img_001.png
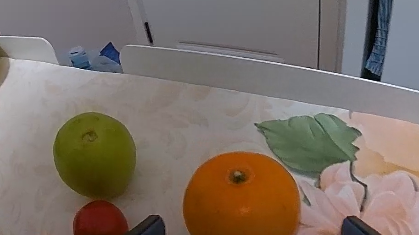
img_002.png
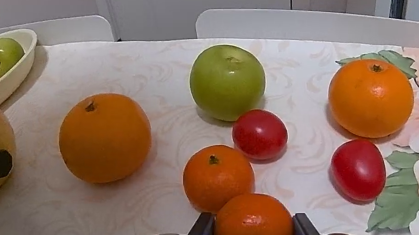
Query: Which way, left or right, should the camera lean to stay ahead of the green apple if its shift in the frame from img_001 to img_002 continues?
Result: right
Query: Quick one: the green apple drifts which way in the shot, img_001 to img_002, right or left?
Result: right
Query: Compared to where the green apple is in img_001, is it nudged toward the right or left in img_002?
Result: right
